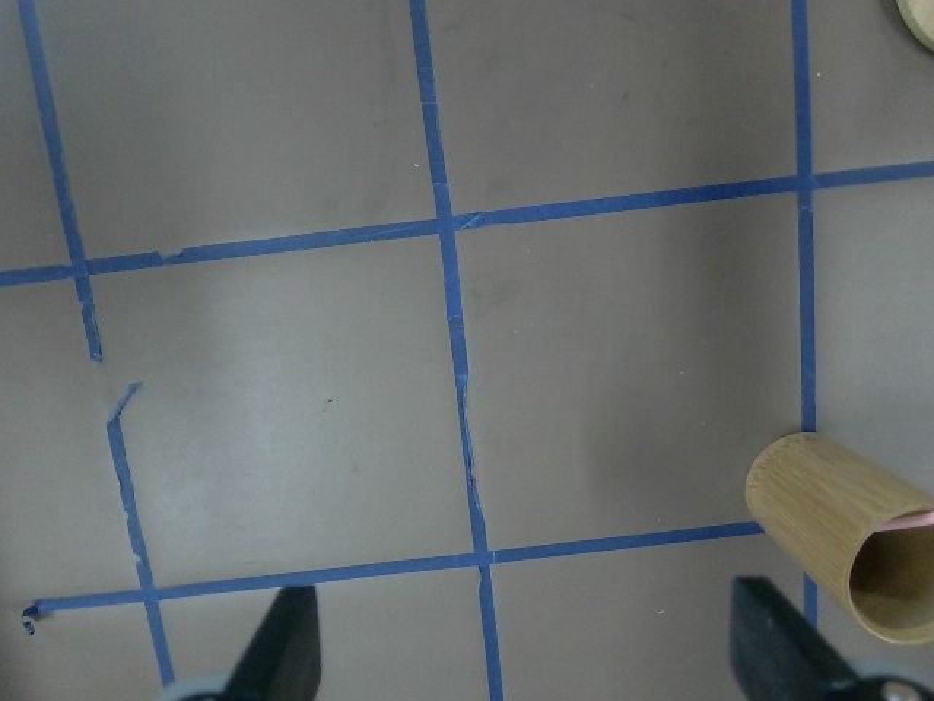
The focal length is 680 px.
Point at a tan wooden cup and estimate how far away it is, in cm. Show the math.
Pixel: (819, 497)
Opposite edges: (816, 579), (908, 483)
Size in pixels = √((908 - 816)² + (579 - 483)²) = 133 px
Physical size ≈ 7.4 cm
Distance = focal length · physical size / size in pixels = 680 · 7.4 / 133 = 37.8 cm
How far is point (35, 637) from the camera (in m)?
0.504
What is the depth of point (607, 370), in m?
0.468
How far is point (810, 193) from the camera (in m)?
0.447
